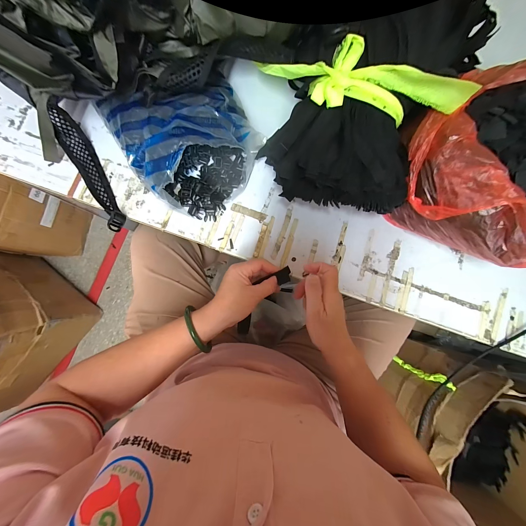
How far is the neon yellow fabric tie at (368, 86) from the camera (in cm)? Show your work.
Edges: (257, 65), (481, 88)
Physical span ≈ 32.9 cm
Span in the image = sqrt((481 - 257)^2 + (88 - 65)^2) = 225 px
Focal length ≈ 230 px
Depth = focal length * physical span / span in the image = 230 * 32.9 / 225 = 33.6 cm
